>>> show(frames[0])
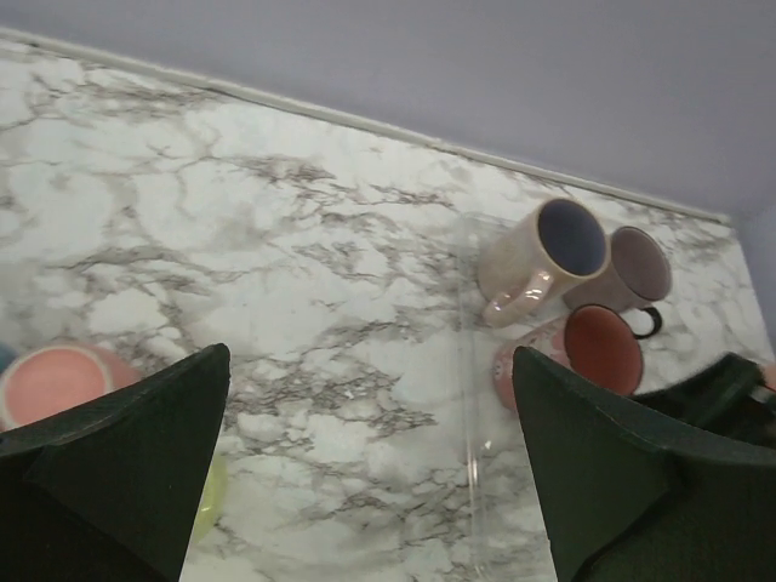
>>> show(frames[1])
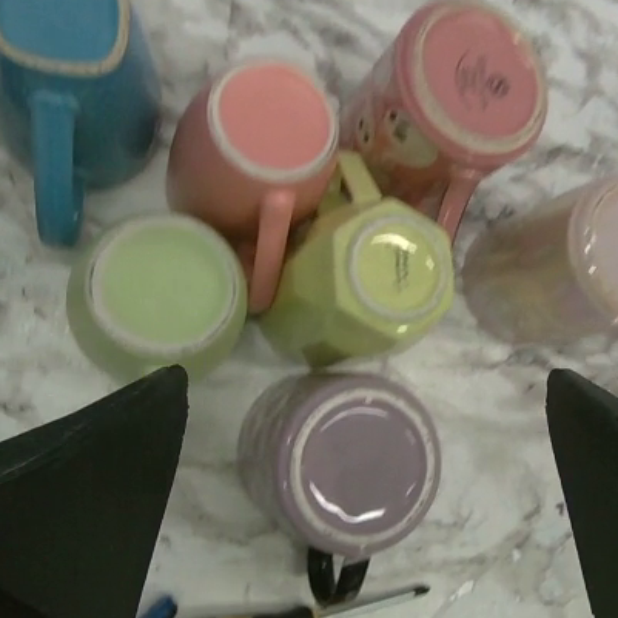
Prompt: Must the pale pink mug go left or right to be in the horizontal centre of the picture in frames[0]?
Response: right

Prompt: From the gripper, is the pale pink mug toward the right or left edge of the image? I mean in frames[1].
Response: right

